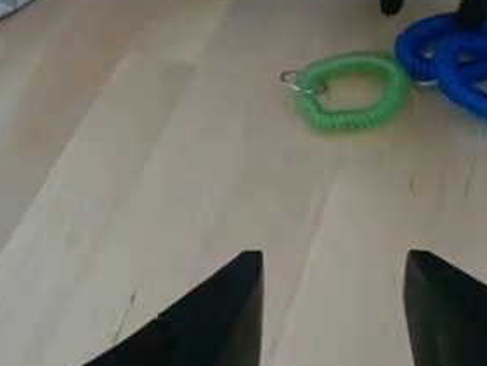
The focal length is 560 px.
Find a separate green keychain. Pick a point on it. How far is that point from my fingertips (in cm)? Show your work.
Where the fingertips would meet: pixel (325, 280), depth ≈ 11.0 cm
Separate green keychain: pixel (366, 63), depth ≈ 28.7 cm
Ahead = object depth - fingertip depth = 28.7 - 11.0 = 17.7 cm
Right of the fingertips ≈ 3.8 cm
Down from the fingertips ≈ -8.0 cm
Distance = √(ahead² + right² + down²) = √(17.7² + 3.8² + (-8.0)²) = 19.8 cm
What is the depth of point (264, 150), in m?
0.274
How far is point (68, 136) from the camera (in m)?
0.298
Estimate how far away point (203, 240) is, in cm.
25.1
